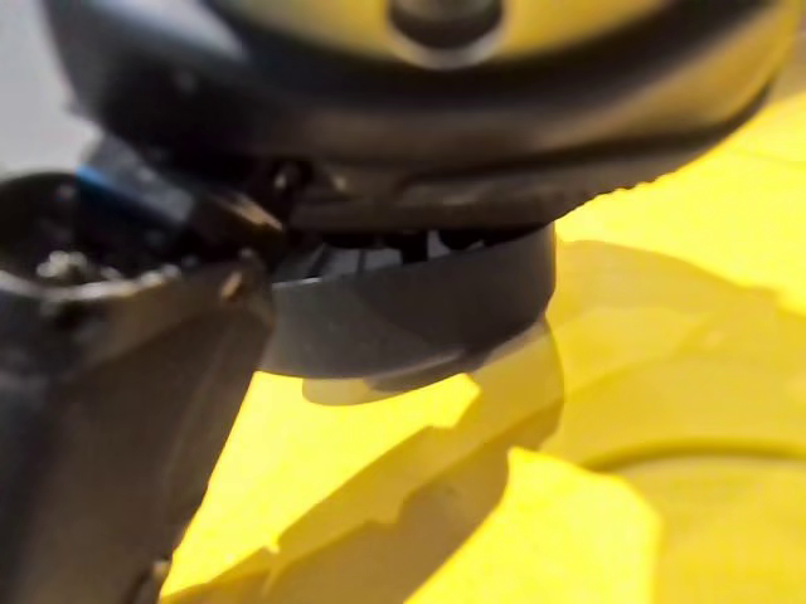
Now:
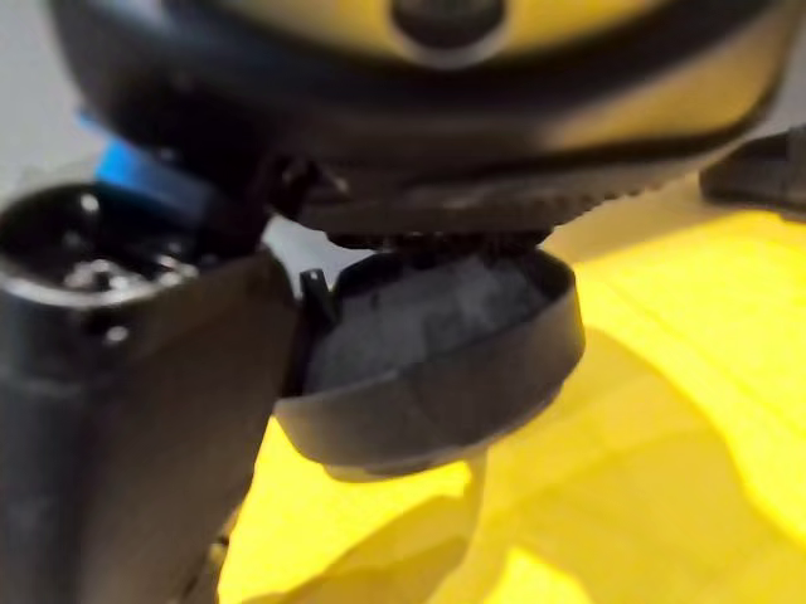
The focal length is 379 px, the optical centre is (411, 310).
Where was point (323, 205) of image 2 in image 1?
on the gripper
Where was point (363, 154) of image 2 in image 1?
on the gripper
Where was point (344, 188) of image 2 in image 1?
on the gripper
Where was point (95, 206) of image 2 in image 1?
moved
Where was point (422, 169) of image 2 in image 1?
on the gripper
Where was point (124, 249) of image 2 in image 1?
on the gripper
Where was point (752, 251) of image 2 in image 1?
out of view
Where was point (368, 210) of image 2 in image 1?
on the gripper
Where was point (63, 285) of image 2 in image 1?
on the gripper
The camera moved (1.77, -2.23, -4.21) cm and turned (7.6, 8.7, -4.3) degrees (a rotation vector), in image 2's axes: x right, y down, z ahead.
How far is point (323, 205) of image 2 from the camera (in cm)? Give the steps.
In image 1: it moves with the camera, so can't triangulate
Depth ≈ 6.5 cm
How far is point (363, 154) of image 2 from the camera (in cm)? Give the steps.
In image 1: it moves with the camera, so can't triangulate
Depth ≈ 5.3 cm
